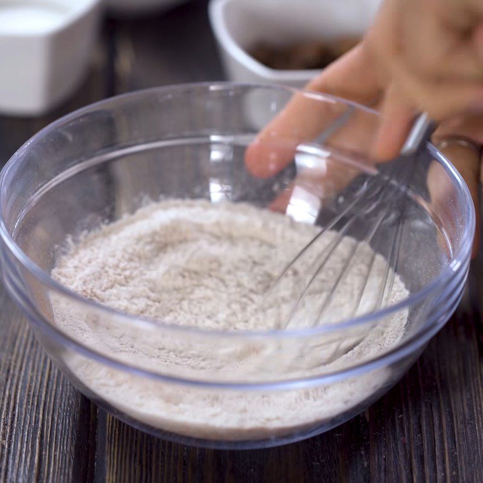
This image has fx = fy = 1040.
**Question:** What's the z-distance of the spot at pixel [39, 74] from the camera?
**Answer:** The spot at pixel [39, 74] is at a depth of 59.8 centimetres.

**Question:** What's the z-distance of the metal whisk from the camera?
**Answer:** The metal whisk is at a depth of 51.3 centimetres.

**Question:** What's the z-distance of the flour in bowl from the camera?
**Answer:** The flour in bowl is at a depth of 46.5 centimetres.

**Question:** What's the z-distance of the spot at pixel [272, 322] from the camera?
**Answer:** The spot at pixel [272, 322] is at a depth of 45.5 centimetres.

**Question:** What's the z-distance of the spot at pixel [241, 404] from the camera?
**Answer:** The spot at pixel [241, 404] is at a depth of 39.8 centimetres.

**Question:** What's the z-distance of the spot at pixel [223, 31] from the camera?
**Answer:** The spot at pixel [223, 31] is at a depth of 60.7 centimetres.

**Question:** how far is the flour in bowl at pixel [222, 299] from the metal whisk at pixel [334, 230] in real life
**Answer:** A straight line from the metal whisk at pixel [334, 230] to the flour in bowl at pixel [222, 299] would be 7.9 centimetres long.

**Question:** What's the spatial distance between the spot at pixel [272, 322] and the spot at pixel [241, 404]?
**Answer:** The direct distance between the spot at pixel [272, 322] and the spot at pixel [241, 404] works out to 6.5 centimetres.

